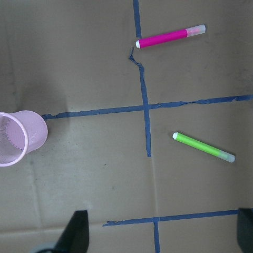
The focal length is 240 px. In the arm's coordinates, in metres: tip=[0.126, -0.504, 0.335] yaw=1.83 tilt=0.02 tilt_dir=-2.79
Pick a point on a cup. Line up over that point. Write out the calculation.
Cup: pixel (7, 138)
Going straight down, the gripper lands at: (150, 142)
Gap right in the picture ~ -0.281 m
Gap up in the picture ~ 0.016 m
Picture right, in the arm's axes = (cos(yaw), sin(yaw)) = (cos(1.83), sin(1.83)) = (-0.256, 0.967)
Picture up, in the arm's axes = (-sin(yaw), cos(yaw)) = (-0.967, -0.256)
Move = gap right * picture right + gap up * picture up = -0.281 * (-0.256, 0.967) + 0.016 * (-0.967, -0.256) = (0.056, -0.276) m
Goal = tip + move = (0.126, -0.504) + (0.056, -0.276) = (0.182, -0.780) m
Length of the move = sqrt(0.056**2 + (-0.276)**2) = 0.282 m
Already lined up (within 0.02 m)? 0.282 >= 0.02, so no
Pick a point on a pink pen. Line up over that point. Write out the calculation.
Pink pen: pixel (170, 36)
Going straight down, the gripper lands at: (150, 142)
Gap right in the picture ~ 0.040 m
Gap up in the picture ~ 0.206 m
Picture right, in the arm's axes = (cos(yaw), sin(yaw)) = (cos(1.83), sin(1.83)) = (-0.256, 0.967)
Picture up, in the arm's axes = (-sin(yaw), cos(yaw)) = (-0.967, -0.256)
Move = gap right * picture right + gap up * picture up = 0.040 * (-0.256, 0.967) + 0.206 * (-0.967, -0.256) = (-0.209, -0.014) m
Goal = tip + move = (0.126, -0.504) + (-0.209, -0.014) = (-0.083, -0.518) m
Length of the move = sqrt((-0.209)**2 + (-0.014)**2) = 0.209 m
Already lined up (within 0.02 m)? 0.209 >= 0.02, so no
